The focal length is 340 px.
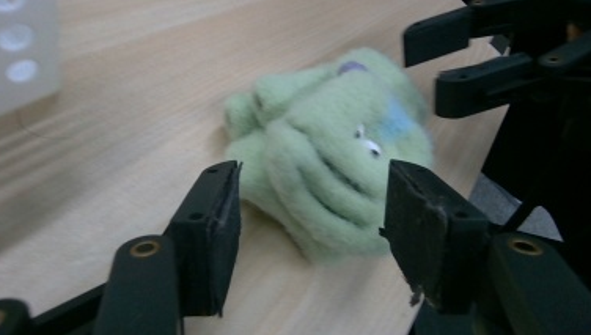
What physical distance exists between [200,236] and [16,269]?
0.08 metres

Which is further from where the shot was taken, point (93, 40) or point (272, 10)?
point (272, 10)

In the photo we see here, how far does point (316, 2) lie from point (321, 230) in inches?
7.71

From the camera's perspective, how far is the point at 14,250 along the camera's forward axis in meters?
0.10

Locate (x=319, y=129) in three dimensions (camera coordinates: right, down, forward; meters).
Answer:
(0.009, -0.015, 0.133)

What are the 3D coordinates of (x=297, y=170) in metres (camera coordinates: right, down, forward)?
(0.001, 0.001, 0.131)

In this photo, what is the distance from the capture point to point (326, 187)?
0.13 metres

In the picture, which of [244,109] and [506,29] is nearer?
[244,109]

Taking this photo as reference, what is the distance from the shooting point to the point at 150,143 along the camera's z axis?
0.469ft

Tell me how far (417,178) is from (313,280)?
8.1 cm

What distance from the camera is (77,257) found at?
0.11m

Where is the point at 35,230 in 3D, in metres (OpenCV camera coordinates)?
(-0.086, 0.021, 0.110)

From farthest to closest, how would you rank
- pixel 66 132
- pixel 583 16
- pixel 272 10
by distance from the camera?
1. pixel 272 10
2. pixel 583 16
3. pixel 66 132

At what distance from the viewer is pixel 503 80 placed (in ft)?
0.52

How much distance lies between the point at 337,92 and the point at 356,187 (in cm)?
4.0

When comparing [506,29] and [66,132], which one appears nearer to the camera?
[66,132]

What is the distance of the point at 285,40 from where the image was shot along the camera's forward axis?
0.22m

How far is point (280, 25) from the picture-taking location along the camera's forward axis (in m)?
0.22

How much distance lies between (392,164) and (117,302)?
0.249ft

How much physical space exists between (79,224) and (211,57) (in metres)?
0.11

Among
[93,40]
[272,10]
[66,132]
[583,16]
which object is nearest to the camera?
[66,132]

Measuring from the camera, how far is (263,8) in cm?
22.3

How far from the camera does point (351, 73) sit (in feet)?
0.49
